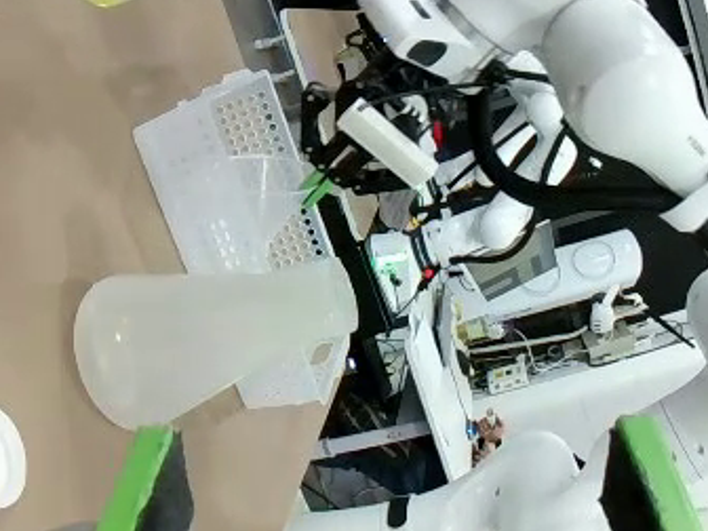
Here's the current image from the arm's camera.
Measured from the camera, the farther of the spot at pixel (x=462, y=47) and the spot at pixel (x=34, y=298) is the spot at pixel (x=462, y=47).
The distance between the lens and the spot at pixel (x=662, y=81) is 47 centimetres.
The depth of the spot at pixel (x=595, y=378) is 462 centimetres.
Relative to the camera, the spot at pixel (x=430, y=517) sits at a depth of 87 centimetres.
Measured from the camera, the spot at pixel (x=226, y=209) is 61 centimetres away.
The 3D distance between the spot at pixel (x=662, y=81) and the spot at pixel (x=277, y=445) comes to 47 centimetres.
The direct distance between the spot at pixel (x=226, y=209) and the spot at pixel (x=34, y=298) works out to 21 centimetres.
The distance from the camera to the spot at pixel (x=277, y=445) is 71 centimetres.
